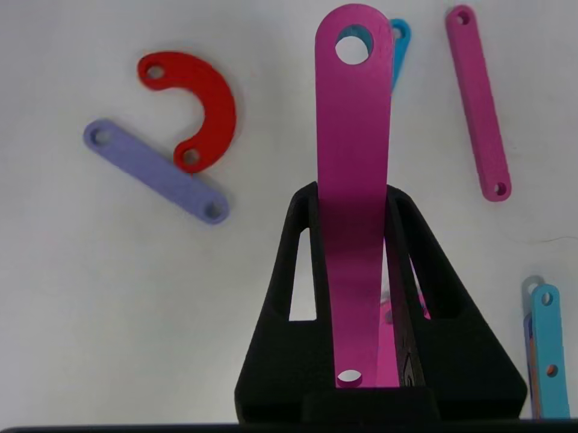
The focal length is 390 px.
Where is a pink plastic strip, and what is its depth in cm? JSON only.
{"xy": [462, 20], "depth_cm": 25.2}
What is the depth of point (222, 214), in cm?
22.3
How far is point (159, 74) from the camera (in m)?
0.219
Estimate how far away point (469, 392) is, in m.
0.065
